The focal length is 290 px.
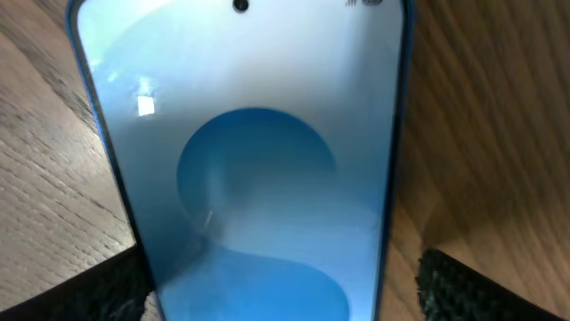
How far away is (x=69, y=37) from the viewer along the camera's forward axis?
0.069 metres

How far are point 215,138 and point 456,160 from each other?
76mm

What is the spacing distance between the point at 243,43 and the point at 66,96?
0.158 feet

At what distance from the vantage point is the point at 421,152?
9.0cm

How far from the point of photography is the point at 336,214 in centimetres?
9.0

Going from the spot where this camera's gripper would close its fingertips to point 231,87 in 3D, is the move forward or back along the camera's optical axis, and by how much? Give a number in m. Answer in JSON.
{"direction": "back", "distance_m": 0.022}

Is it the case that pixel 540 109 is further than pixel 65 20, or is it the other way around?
pixel 540 109

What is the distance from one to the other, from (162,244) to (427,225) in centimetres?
8.9

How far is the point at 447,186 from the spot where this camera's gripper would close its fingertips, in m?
0.060

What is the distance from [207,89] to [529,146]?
0.102 meters

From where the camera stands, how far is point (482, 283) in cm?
6.9

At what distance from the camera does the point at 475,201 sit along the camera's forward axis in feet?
0.328

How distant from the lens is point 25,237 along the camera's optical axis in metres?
0.089

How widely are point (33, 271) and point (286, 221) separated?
0.280ft

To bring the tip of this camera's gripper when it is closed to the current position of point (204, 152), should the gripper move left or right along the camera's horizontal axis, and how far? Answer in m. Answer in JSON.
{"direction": "left", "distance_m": 0.022}

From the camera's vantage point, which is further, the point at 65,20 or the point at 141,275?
the point at 141,275

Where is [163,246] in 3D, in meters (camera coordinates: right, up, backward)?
(-0.038, -0.027, -0.089)

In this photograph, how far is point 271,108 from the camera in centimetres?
7.6

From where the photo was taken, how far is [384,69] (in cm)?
7.6

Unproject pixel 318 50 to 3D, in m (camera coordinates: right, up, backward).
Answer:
(0.008, 0.027, -0.071)

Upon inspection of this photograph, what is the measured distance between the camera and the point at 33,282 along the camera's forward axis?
96 mm

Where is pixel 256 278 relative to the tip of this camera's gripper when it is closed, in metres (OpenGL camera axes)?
(-0.009, -0.005, 0.000)

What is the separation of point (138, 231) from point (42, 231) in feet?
0.102

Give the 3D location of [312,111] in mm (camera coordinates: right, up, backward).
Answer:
(7, 13, -77)
